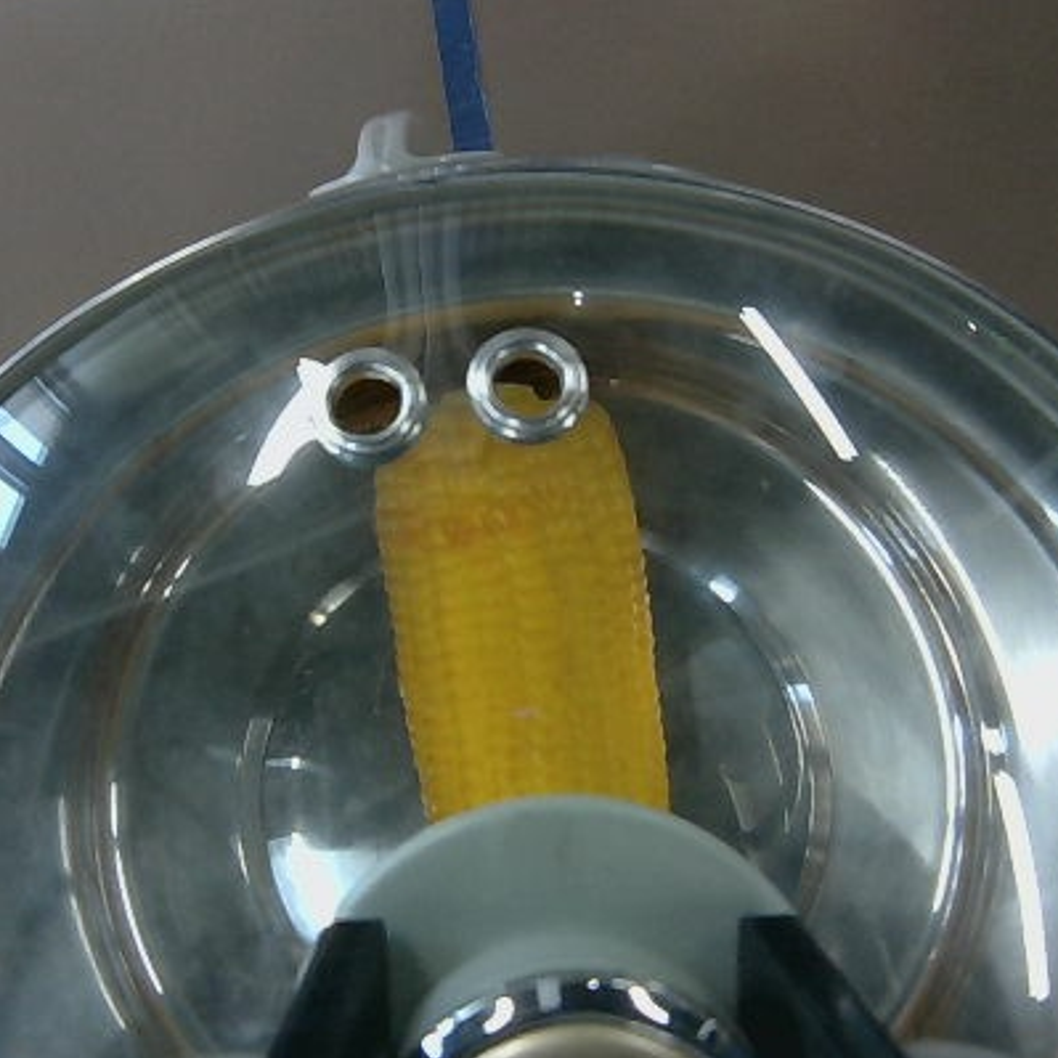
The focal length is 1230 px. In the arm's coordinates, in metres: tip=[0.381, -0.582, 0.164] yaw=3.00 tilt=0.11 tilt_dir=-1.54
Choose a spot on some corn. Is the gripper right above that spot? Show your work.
Corn: pixel (529, 632)
Spot straight below the gripper: (560, 980)
Gap right in the picture ≈ -0.001 m
Gap up in the picture ≈ 0.040 m
Picture right, in the arm's axes = (cos(yaw), sin(yaw)) = (cos(3.00), sin(3.00)) = (-0.990, 0.141)
Picture up, in the arm's axes = (-sin(yaw), cos(yaw)) = (-0.141, -0.990)
Move = gap right * picture right + gap up * picture up = -0.001 * (-0.990, 0.141) + 0.040 * (-0.141, -0.990) = (-0.005, -0.040) m
New position = tip + move = (0.381, -0.582) + (-0.005, -0.040) = (0.376, -0.622) m
Length of the move = sqrt((-0.005)^2 + (-0.040)^2) = 0.040 m
Lined up (within 0.02 m)? 0.040 >= 0.02, so no
